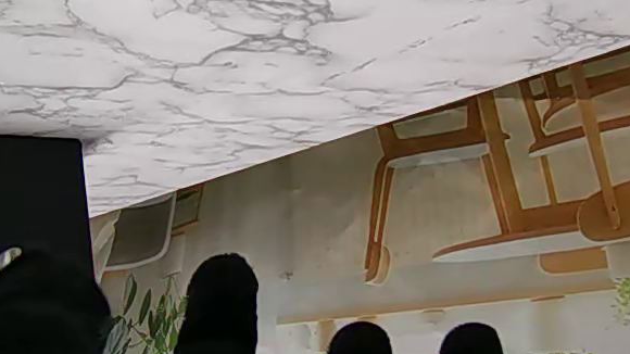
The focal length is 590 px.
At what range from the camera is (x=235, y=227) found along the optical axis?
32.99 inches

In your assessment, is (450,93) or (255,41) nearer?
(255,41)

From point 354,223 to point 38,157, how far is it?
38.6 centimetres

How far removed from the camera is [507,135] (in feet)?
2.149

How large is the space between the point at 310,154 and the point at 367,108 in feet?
0.976

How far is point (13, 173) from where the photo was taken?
43.7 centimetres

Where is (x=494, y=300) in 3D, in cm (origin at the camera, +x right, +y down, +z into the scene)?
(19.2, 13.2, 62.2)

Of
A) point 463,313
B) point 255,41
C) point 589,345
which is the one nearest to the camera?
point 255,41

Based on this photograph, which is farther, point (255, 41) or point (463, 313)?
point (463, 313)

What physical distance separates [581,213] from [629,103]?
118mm

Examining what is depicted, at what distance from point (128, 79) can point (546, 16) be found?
9.86 inches

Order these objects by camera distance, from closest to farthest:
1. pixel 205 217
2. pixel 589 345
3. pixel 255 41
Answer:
pixel 255 41, pixel 589 345, pixel 205 217

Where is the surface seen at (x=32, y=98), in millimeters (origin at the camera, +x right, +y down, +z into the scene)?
(-176, -48, 378)

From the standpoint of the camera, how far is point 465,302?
2.096ft

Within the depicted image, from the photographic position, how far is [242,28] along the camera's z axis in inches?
12.50

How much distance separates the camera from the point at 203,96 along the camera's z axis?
41.4 centimetres

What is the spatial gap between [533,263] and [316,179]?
0.291 metres

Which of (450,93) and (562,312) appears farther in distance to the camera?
(562,312)

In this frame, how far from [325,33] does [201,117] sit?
156 mm

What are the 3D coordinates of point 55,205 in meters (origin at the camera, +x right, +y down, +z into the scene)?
(-0.195, 0.023, 0.451)

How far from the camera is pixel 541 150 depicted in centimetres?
63.3

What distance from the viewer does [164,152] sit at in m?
0.545

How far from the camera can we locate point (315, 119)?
50.3 centimetres
